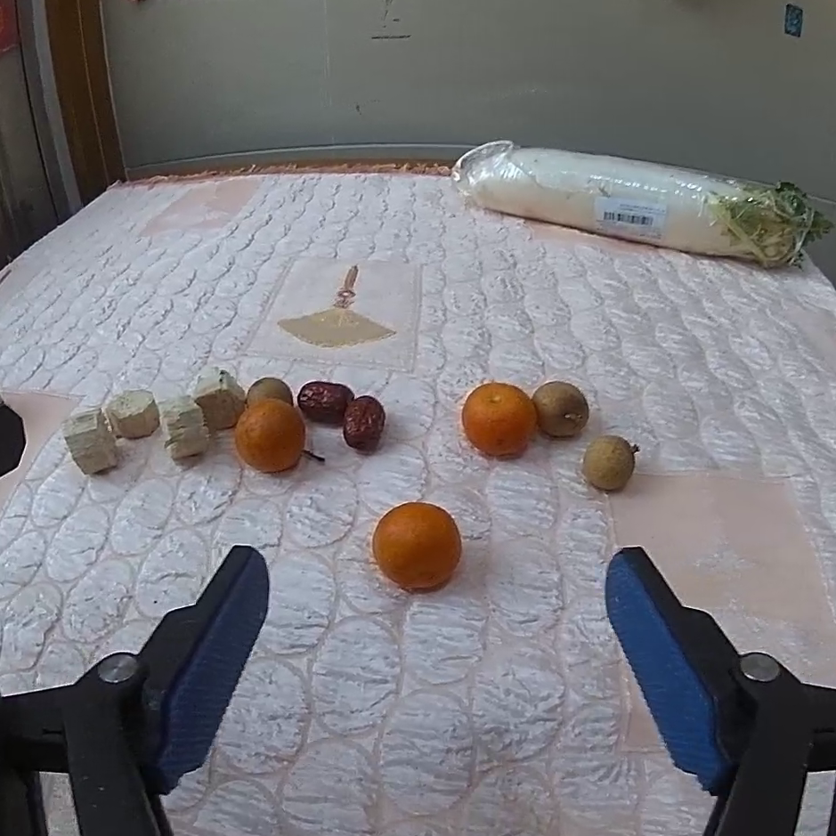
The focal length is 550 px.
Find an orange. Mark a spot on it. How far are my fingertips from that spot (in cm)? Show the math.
Where the fingertips would meet: pixel (430, 564), depth ≈ 12.9 cm
Orange: pixel (500, 418), depth ≈ 24.0 cm
Ahead = object depth − fingertip depth = 24.0 − 12.9 = 11.1 cm
Right of the fingertips ≈ 3.2 cm
Down from the fingertips ≈ -3.5 cm
Straight-line distance = √(ahead² + right² + down²) = √(11.1² + 3.2² + (-3.5)²) = 12.1 cm
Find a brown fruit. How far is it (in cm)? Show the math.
Location: (559, 405)
Opposite edges: (555, 381), (568, 436)
Size in the image = √((568 − 555)² + (436 − 381)²) = 57 px
Real size ≈ 2.7 cm
Distance = focal length × real size ÷ size in the image = 550 × 2.7 ÷ 57 = 26.1 cm
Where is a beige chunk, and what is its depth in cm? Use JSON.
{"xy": [129, 409], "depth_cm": 25.7}
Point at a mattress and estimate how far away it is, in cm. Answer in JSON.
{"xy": [450, 759], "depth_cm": 15.1}
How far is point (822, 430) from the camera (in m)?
0.260
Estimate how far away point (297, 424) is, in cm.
24.1
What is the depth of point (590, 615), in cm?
19.0
